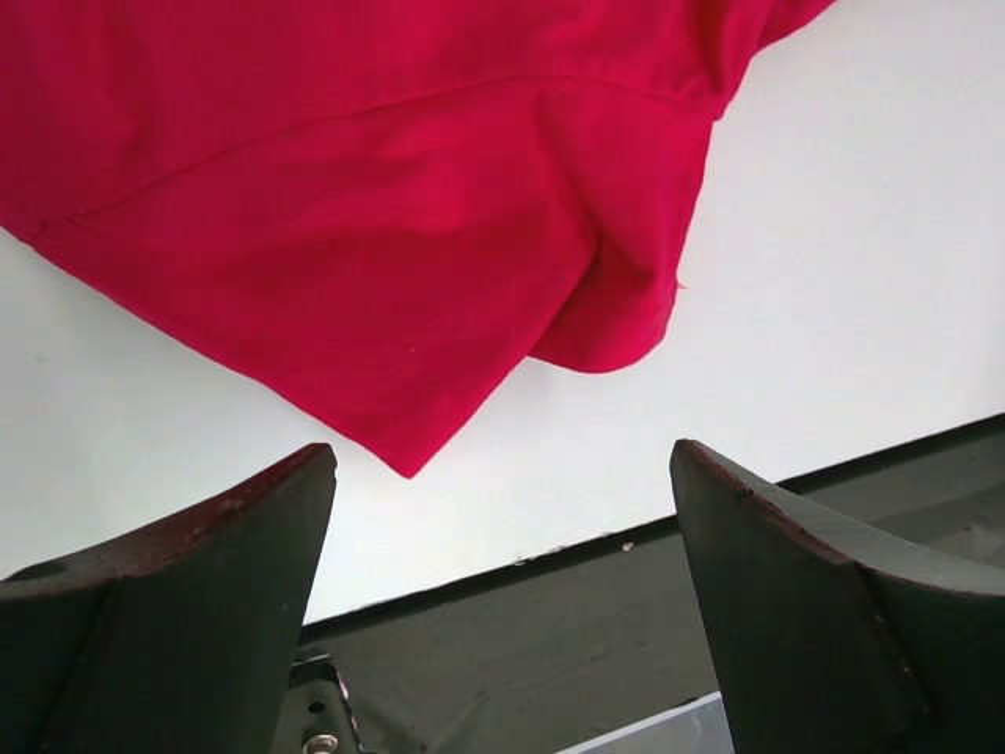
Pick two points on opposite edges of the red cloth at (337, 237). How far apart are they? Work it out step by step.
Physical size: about 18.6 cm
Edges: (21, 237), (683, 237)
Apparent size = 683 - 21 = 662 px
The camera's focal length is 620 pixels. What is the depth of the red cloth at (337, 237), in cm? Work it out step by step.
Depth = focal length * physical size / apparent size = 620 * 18.6 / 662 = 17.4 cm
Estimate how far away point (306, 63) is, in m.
0.156
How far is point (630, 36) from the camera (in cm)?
17.7
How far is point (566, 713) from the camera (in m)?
0.301
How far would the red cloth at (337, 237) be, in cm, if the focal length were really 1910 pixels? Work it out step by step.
Depth = focal length * physical size / apparent size = 1910 * 18.6 / 662 = 53.7 cm
